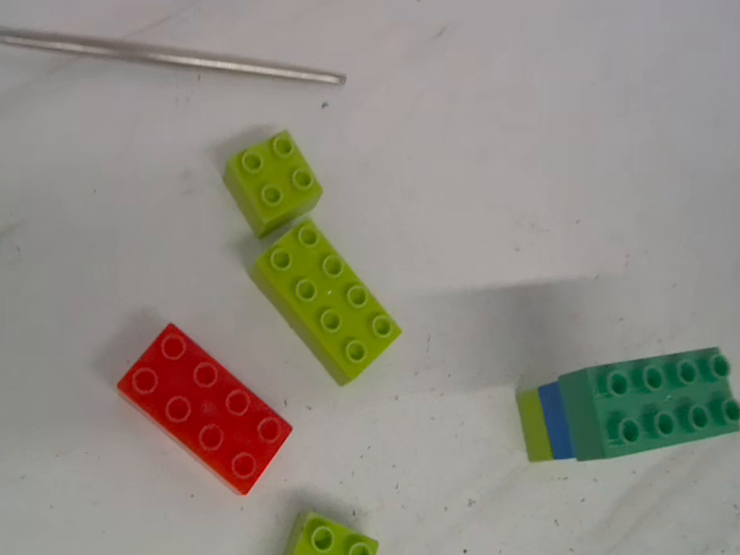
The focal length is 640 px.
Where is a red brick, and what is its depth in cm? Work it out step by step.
Pixel: (205, 406)
Edges: (142, 354), (269, 462)
Size in the image = sqrt((269 - 142)^2 + (462 - 354)^2) = 167 px
Physical size ≈ 6.4 cm
Depth = focal length * physical size / size in the image = 640 * 6.4 / 167 = 24.5 cm
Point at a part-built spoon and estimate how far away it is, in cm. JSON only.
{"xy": [652, 406], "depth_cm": 24.9}
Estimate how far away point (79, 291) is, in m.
0.268
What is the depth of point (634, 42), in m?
0.397
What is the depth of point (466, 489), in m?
0.298
